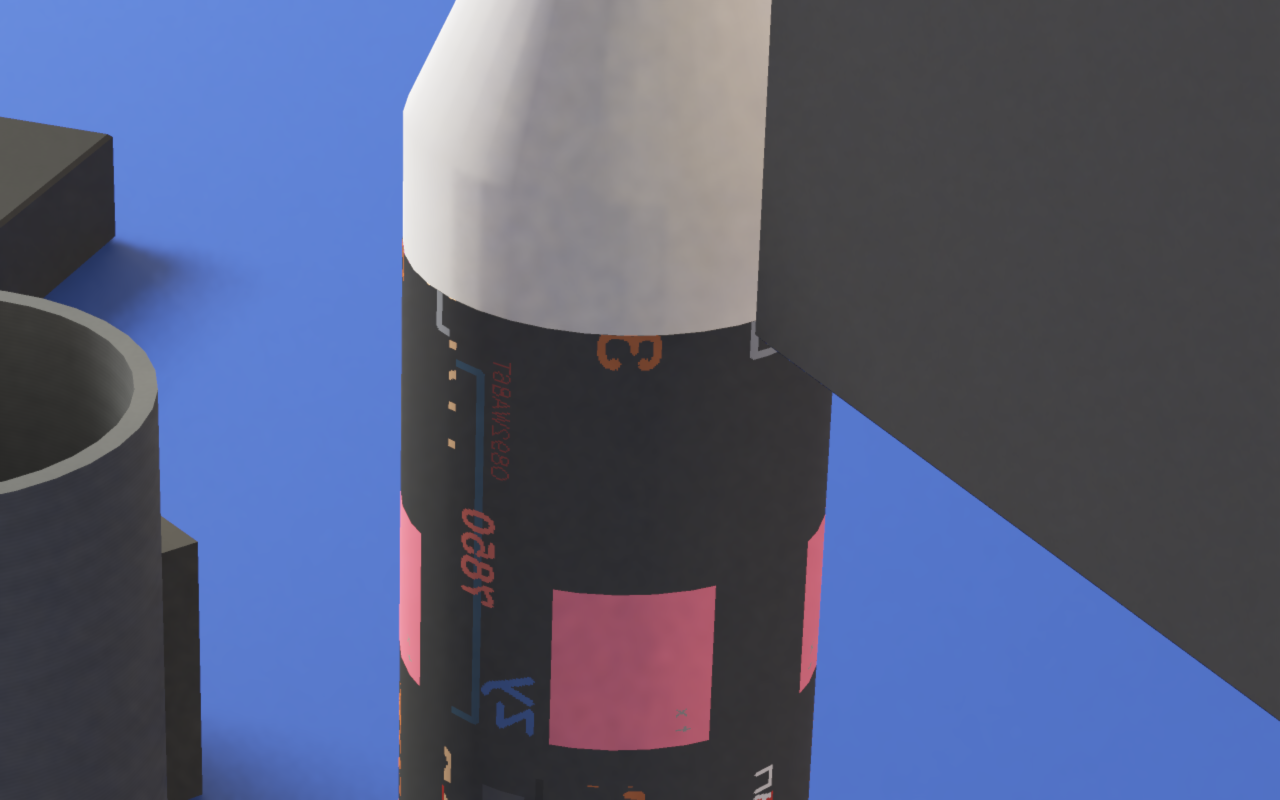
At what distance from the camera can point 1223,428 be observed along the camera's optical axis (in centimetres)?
42.2

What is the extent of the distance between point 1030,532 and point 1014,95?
0.167 feet

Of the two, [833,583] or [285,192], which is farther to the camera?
[285,192]

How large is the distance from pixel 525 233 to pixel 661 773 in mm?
81

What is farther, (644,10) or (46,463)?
(46,463)

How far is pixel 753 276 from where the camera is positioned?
0.520m

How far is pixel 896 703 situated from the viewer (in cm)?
65.7

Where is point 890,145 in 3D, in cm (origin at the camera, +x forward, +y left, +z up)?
(46.9, -2.9, 3.0)

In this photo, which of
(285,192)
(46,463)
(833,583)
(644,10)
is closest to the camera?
(644,10)

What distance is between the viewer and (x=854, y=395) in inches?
19.19

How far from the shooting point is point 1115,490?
0.442 m

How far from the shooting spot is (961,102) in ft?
1.490

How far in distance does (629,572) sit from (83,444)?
2.99 inches

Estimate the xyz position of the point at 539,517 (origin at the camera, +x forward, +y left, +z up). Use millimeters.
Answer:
(531, 13, -16)

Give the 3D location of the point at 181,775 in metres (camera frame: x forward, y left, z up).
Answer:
(0.621, 0.071, -0.058)

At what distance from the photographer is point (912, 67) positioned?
0.462m

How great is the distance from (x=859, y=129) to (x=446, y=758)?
127 mm

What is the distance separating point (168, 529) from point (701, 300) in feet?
0.410

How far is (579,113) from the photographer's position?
0.510 metres

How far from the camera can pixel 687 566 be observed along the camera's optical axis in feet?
1.754

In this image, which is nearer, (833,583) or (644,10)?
(644,10)

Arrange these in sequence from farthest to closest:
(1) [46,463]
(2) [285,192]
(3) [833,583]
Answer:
(2) [285,192]
(3) [833,583]
(1) [46,463]

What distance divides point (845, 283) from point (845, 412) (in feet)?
0.888
